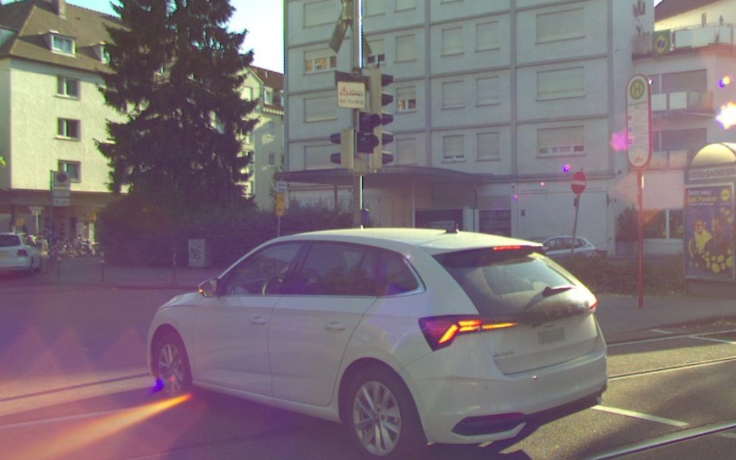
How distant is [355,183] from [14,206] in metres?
25.7

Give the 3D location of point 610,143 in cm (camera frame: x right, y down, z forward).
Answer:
(1194, -413, 3472)

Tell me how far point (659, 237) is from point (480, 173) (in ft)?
32.5

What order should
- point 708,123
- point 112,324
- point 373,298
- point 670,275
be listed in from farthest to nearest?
point 708,123, point 670,275, point 112,324, point 373,298

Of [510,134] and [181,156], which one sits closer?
[181,156]

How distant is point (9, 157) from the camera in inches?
1927

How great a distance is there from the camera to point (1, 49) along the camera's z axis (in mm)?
49971

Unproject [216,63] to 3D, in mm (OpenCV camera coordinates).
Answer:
(-6346, -6901, 31908)

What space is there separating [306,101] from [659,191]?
22064 millimetres

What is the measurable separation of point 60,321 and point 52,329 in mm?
1148

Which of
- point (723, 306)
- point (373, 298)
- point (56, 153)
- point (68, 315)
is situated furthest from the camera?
point (56, 153)

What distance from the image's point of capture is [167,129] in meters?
30.5

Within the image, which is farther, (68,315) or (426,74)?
(426,74)

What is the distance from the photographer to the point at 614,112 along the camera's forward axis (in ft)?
115

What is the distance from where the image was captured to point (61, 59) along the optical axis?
2045 inches

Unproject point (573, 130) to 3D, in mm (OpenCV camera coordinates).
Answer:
(10425, -4889, 36001)

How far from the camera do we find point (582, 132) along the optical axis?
35747mm

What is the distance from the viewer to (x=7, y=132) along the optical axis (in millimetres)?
48971

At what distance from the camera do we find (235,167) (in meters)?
31.4

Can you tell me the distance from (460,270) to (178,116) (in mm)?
29347

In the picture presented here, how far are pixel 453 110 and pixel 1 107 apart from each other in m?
29.5

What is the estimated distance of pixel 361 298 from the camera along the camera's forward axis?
457cm

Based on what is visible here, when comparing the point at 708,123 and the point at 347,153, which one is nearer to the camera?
the point at 708,123
